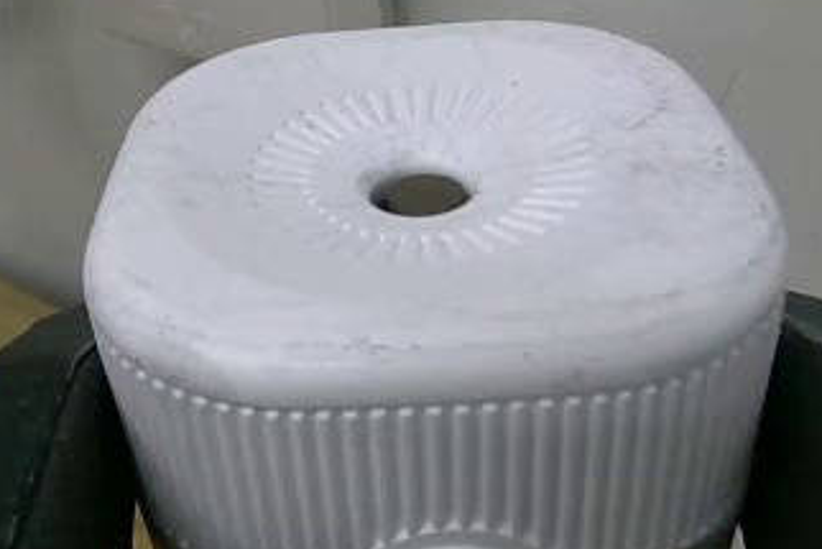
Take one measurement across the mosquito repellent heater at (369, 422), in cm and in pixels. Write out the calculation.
Physical size ≈ 4.9 cm
Edges: (123, 422), (759, 422)
Apparent size = 759 - 123 = 636 px
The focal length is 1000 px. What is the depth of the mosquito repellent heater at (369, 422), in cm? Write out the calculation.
Depth = focal length · physical size / apparent size = 1000 · 4.9 / 636 = 7.7 cm
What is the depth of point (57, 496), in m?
0.069
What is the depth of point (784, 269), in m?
0.073
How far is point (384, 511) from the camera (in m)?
0.070
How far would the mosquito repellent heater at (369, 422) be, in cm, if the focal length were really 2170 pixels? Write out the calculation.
Depth = focal length · physical size / apparent size = 2170 · 4.9 / 636 = 16.7 cm
